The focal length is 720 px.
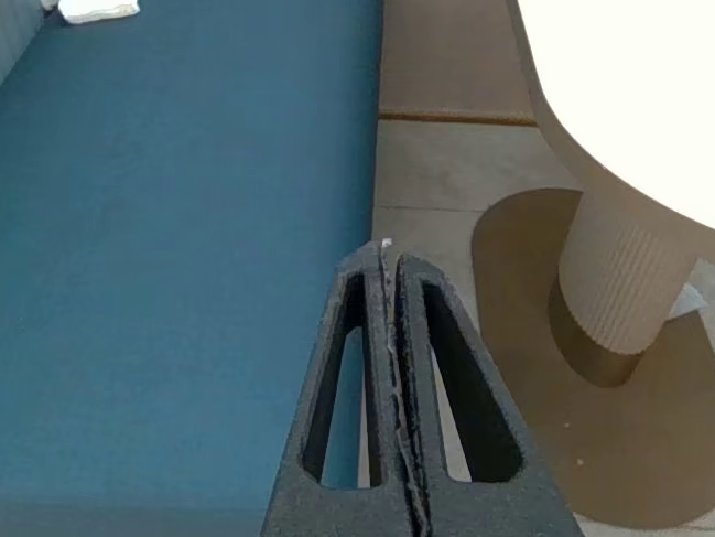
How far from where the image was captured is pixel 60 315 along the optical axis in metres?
0.66

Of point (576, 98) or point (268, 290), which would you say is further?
point (268, 290)

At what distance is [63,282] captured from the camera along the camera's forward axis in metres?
0.69

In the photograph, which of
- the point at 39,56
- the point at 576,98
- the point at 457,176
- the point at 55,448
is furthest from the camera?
the point at 457,176

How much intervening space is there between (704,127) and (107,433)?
1.560 feet

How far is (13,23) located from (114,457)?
2.349 feet

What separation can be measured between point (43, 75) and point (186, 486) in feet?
2.17

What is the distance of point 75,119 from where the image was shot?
2.898 ft

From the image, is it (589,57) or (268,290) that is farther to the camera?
(268,290)

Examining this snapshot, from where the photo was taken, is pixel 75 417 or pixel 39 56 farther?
pixel 39 56

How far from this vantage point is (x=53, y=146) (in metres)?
0.84

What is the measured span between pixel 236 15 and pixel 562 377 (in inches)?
30.63

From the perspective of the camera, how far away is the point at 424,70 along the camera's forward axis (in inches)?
67.29

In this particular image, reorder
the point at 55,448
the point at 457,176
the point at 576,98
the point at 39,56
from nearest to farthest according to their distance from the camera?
the point at 576,98 < the point at 55,448 < the point at 39,56 < the point at 457,176

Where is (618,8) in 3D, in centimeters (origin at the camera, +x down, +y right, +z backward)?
(-18.0, 18.0, -52.0)

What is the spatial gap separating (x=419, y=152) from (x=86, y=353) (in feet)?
3.92

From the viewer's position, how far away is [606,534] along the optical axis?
3.488 feet

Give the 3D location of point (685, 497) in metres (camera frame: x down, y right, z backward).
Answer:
(0.344, 0.489, -1.089)

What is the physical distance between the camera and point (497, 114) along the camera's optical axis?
1.80 meters

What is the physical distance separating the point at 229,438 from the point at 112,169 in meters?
0.39

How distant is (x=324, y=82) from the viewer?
95.7 cm

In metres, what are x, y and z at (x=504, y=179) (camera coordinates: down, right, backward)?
(-0.197, 0.324, -1.646)

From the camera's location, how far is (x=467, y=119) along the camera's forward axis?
70.77 inches
